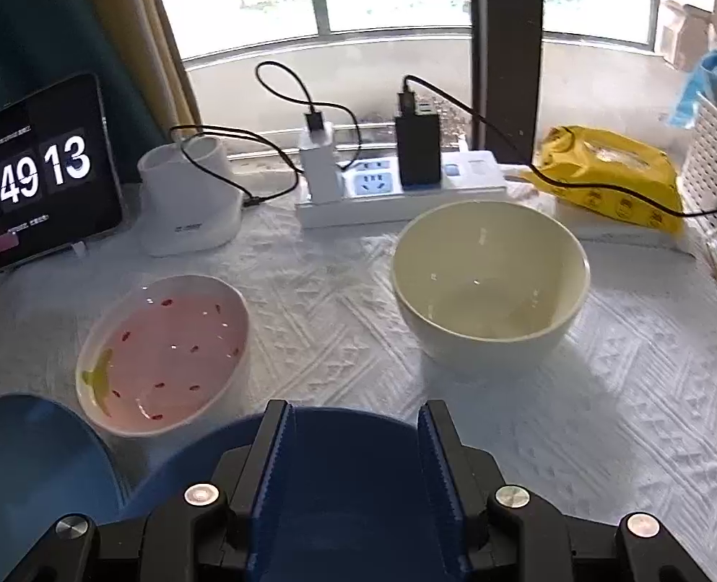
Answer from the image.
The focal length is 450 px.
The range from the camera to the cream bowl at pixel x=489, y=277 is 30.2cm.
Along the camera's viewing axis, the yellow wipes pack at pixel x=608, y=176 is 30.3cm out.
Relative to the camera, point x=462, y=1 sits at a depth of 151.4cm.
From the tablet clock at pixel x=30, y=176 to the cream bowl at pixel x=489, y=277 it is 46.6cm.
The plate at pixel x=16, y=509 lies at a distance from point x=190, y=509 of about 26.7cm.
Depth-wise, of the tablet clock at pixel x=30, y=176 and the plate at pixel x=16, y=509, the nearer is the plate.
